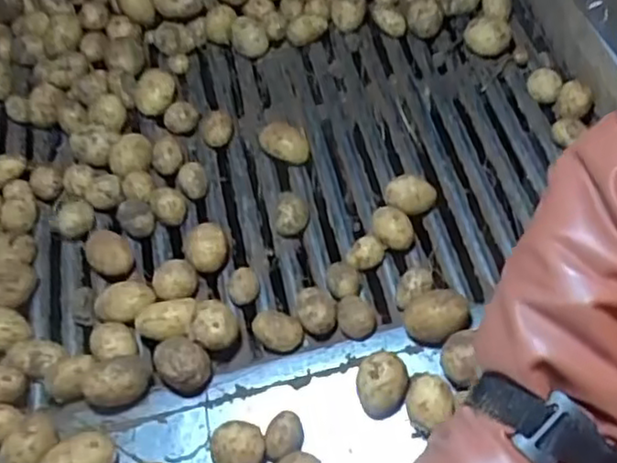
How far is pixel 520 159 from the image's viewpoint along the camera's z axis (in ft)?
2.372

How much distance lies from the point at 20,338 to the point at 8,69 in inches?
15.48

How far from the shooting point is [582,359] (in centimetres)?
30.7

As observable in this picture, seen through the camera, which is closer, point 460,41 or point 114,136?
point 114,136

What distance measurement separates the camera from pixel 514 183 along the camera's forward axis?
71.2cm

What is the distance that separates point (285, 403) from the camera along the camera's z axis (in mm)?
604

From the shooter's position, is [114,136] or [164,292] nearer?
[164,292]

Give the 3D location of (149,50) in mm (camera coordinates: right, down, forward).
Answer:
(-204, -233, 914)

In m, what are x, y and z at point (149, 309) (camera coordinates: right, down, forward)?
(-0.142, 0.071, 0.619)

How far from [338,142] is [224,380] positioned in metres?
0.325

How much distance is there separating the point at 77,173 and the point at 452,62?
0.442 meters

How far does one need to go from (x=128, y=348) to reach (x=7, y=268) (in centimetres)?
15.5

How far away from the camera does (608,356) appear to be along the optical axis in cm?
30.5

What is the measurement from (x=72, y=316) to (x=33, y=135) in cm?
27.5

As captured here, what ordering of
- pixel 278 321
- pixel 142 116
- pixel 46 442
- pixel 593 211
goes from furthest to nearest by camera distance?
pixel 142 116 → pixel 278 321 → pixel 46 442 → pixel 593 211

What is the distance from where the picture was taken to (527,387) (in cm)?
31.9

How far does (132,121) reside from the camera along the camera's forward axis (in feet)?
2.683

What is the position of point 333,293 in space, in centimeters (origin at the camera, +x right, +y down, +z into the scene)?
(2.4, 5.9, 63.9)

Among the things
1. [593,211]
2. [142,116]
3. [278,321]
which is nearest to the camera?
[593,211]

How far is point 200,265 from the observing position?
2.170 ft

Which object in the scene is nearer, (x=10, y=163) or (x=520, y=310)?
(x=520, y=310)

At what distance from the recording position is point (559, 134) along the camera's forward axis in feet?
2.343

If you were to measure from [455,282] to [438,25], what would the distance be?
38.1 cm
